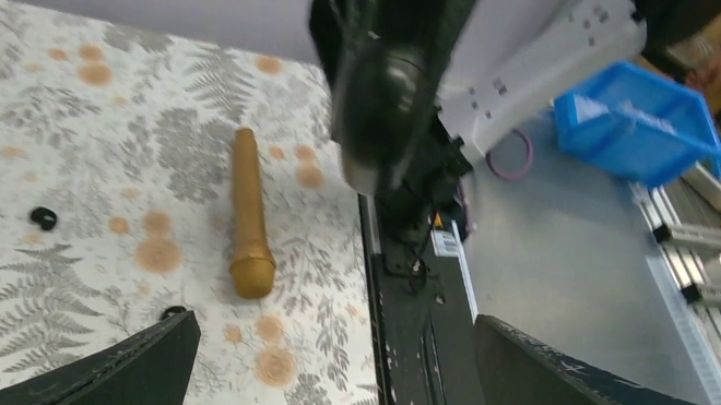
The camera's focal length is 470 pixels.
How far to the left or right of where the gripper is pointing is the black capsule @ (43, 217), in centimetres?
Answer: Left 30.1 cm
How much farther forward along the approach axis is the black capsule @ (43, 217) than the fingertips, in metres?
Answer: 0.262 m
